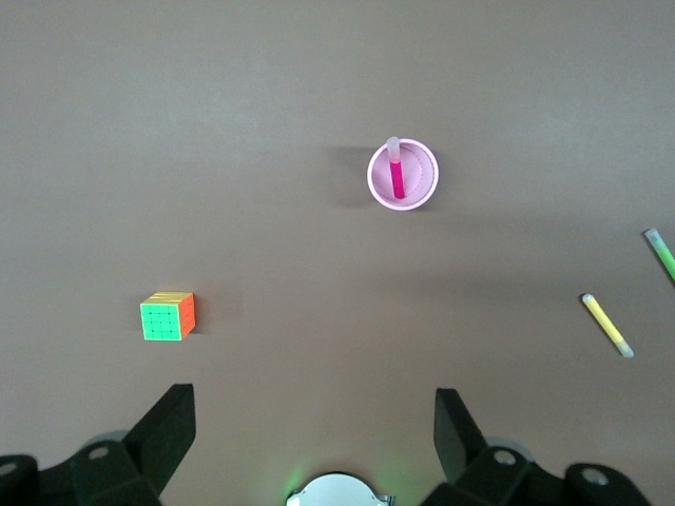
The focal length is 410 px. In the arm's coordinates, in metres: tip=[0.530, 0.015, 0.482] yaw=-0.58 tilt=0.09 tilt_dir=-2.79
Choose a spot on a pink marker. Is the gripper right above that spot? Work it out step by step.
Pink marker: pixel (392, 142)
Going straight down, the gripper lands at: (350, 247)
Gap right in the image ~ 0.057 m
Gap up in the image ~ 0.145 m
Image right, in the arm's axes = (cos(yaw), sin(yaw)) = (cos(-0.58), sin(-0.58)) = (0.836, -0.548)
Image up, in the arm's axes = (-sin(yaw), cos(yaw)) = (0.548, 0.836)
Move = gap right * image right + gap up * image up = 0.057 * (0.836, -0.548) + 0.145 * (0.548, 0.836) = (0.127, 0.090) m
New position = tip + move = (0.530, 0.015) + (0.127, 0.090) = (0.657, 0.105) m
Length of the move = sqrt(0.127**2 + 0.090**2) = 0.156 m
Lined up (within 0.02 m)? 0.156 >= 0.02, so no
